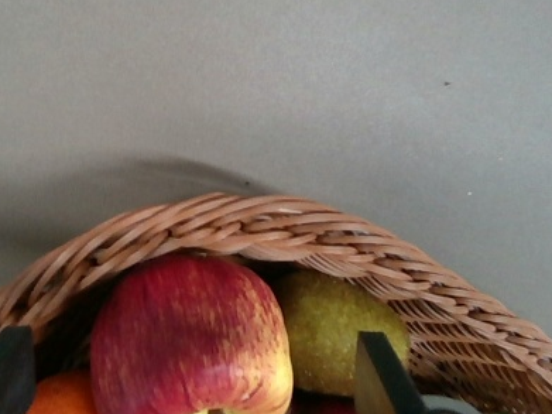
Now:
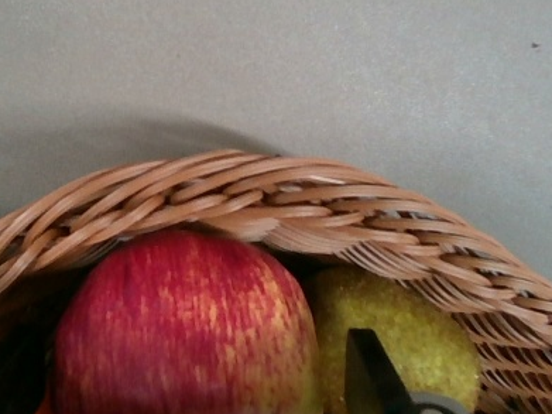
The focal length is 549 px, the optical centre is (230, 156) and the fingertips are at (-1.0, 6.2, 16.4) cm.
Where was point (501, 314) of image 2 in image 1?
[422, 300]
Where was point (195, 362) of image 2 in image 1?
[202, 352]
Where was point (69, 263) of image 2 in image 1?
[98, 285]
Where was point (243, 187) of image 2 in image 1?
[226, 220]
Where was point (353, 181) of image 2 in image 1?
[309, 210]
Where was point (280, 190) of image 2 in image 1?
[253, 219]
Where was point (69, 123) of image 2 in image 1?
[78, 166]
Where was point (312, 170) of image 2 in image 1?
[277, 204]
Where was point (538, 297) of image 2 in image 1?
[448, 286]
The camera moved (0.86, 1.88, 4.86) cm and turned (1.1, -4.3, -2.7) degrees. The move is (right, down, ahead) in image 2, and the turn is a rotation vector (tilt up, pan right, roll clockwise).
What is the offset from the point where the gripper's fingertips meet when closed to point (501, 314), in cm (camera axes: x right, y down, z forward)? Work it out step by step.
Same point in image 1: (422, 300)
Lens distortion: small
Without the rotation = (422, 300) rotated by (-1.1, 4.3, 2.7) degrees = (463, 326)
Parallax in x = 463 − 501 = -38 px
Pixels from centre = 463 − 230 = 233 px
Depth = (focal length × move right − pixels from centre × move ahead) / parallax = (549 × 0.86 − 233 × 4.86) / (-38) = (472.14 − 1132.38) / (-38) = -660.24 / (-38) = 17.4 cm
Right of the camera = (x − centre x) × depth / focal length = (501 − 230) × 17.4 / 549 = 8.6 cm
Down from the camera = (y − centre y) × depth / focal length = (314 − 156) × 17.4 / 549 = 5.0 cm
Offset = (right, down, depth) − fingertips = (8.6, 5.0, 17.4) − (-1.0, 6.2, 16.4) = (9.6, -1.2, 1.0) cm
Between the fingers? no
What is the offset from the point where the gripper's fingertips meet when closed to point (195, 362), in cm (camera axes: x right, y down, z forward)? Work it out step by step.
Same point in image 1: (202, 352)
Lens distortion: small
Without the rotation = (202, 352) rotated by (-1.1, 4.3, 2.7) degrees = (234, 363)
Parallax in x = 234 − 195 = 39 px
Pixels from centre = 234 − 230 = 4 px
Depth = (focal length × move right − pixels from centre × move ahead) / parallax = (549 × 0.86 − 4 × 4.86) / 39 = (472.14 − 19.44) / 39 = 452.7 / 39 = 11.6 cm
Right of the camera = (x − centre x) × depth / focal length = (195 − 230) × 11.6 / 549 = -0.7 cm
Down from the camera = (y − centre y) × depth / focal length = (362 − 156) × 11.6 / 549 = 4.4 cm
Offset = (right, down, depth) − fingertips = (-0.7, 4.4, 11.6) − (-1.0, 6.2, 16.4) = (0.3, -1.8, -4.8) cm
Between the fingers? no
